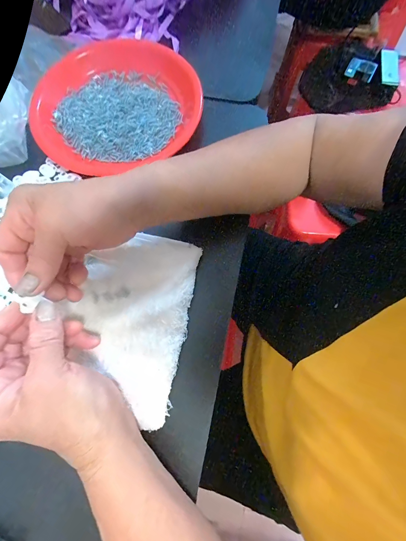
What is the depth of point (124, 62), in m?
0.344
